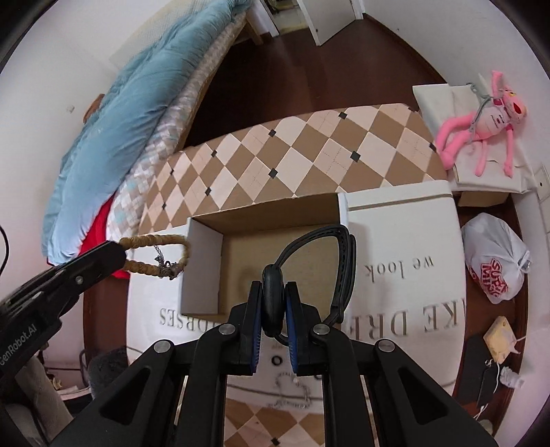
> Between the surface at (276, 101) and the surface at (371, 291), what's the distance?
Around 1151 millimetres
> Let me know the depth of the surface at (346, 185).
Around 253 millimetres
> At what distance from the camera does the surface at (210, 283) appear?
Around 265 millimetres
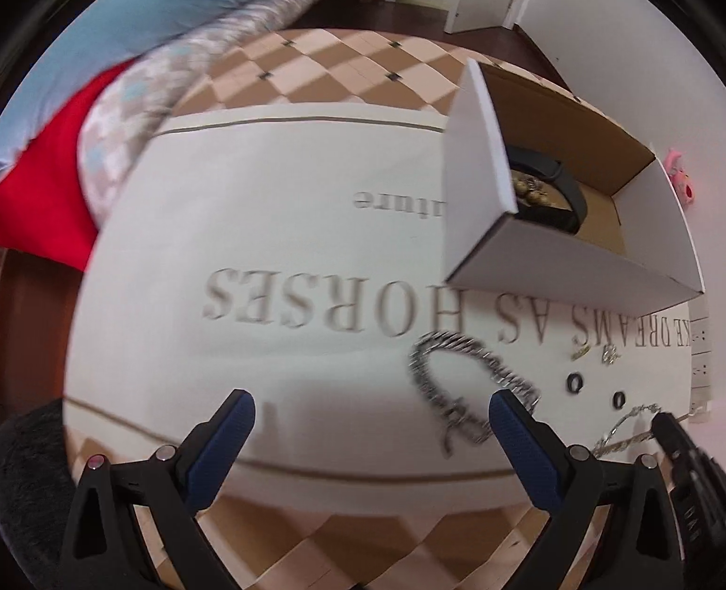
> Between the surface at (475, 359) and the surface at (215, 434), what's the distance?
Around 127 millimetres
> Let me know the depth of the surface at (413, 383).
Around 138 millimetres
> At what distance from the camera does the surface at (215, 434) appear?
Around 75 millimetres
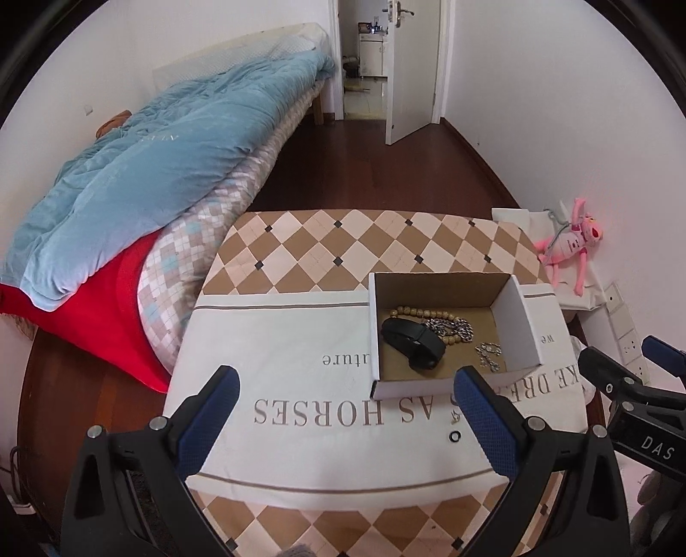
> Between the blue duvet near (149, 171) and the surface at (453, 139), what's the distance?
Around 2106 millimetres
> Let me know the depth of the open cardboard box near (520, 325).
Around 253 millimetres
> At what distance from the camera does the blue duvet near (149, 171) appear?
Around 340 millimetres
